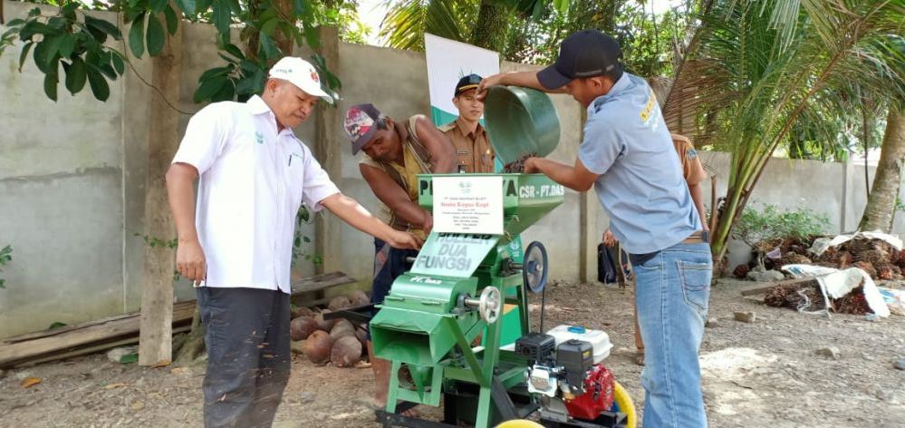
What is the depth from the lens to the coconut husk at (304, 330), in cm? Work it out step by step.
Edge pixels: (290, 328), (318, 328)
Real size across the line of sight ≈ 20.2 cm
Size in the image = 318 − 290 = 28 px
Focal length ≈ 670 px
Distance = focal length × real size / size in the image = 670 × 20.2 / 28 = 483.4 cm
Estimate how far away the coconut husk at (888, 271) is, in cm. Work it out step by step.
Edge pixels: (876, 274), (901, 271)
Real size across the line of sight ≈ 30.9 cm
Size in the image = √((901 − 876)² + (274 − 271)²) = 25 px
Distance = focal length × real size / size in the image = 670 × 30.9 / 25 = 828.1 cm
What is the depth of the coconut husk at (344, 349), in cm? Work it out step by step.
Edge pixels: (330, 351), (362, 351)
Real size across the line of sight ≈ 21.7 cm
Size in the image = 362 − 330 = 32 px
Distance = focal length × real size / size in the image = 670 × 21.7 / 32 = 454.3 cm
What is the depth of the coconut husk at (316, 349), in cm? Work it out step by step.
Edge pixels: (319, 329), (319, 364)
Real size across the line of sight ≈ 23.6 cm
Size in the image = 364 − 329 = 35 px
Distance = focal length × real size / size in the image = 670 × 23.6 / 35 = 451.8 cm
